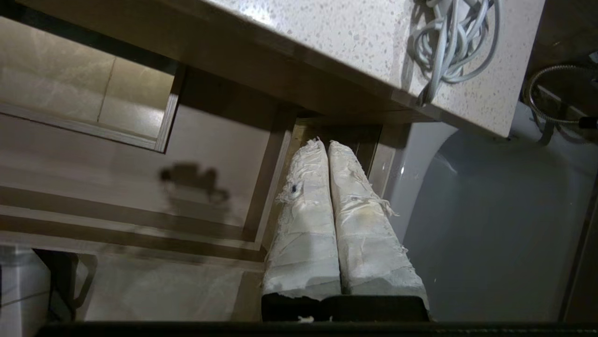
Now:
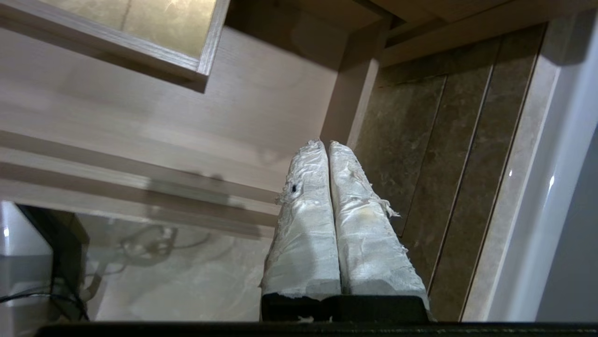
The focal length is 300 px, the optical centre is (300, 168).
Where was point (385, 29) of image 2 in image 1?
[296, 109]
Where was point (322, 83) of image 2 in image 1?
[258, 141]
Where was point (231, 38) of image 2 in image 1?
[185, 112]
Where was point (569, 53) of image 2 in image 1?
[399, 142]
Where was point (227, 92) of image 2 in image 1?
[183, 153]
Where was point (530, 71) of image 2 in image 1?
[374, 154]
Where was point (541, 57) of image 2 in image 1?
[380, 145]
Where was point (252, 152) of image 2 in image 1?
[204, 194]
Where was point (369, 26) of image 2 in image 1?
[287, 104]
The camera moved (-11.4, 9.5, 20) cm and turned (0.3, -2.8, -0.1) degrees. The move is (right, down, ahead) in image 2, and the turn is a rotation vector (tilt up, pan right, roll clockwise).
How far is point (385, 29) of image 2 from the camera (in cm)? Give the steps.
Same point in image 1: (296, 109)
Lens distortion: small
Without the rotation = (296, 109) rotated by (-0.3, 2.8, 0.1) degrees = (311, 111)
Parallax in y = 111 - 29 = 82 px
Pixels from centre = 111 - 168 = -57 px
Depth = (focal length × move down - pixels from centre × move ahead) / parallax = (300 × 9.5 - (-57) × 20) / 82 = (2850 - (-1140)) / 82 = 3990 / 82 = 48.7 cm
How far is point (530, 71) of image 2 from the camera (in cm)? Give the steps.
Same point in image 1: (374, 154)
Lens distortion: small
Without the rotation = (374, 154) rotated by (-0.3, 2.8, 0.1) degrees = (390, 156)
Parallax in x = 390 - 530 = -140 px
Pixels from centre = 390 - 300 = 90 px
Depth = (focal length × move right - pixels from centre × move ahead) / parallax = (300 × (-11.4) - 90 × 20) / (-140) = (-3420 - 1800) / (-140) = -5220 / (-140) = 37.3 cm
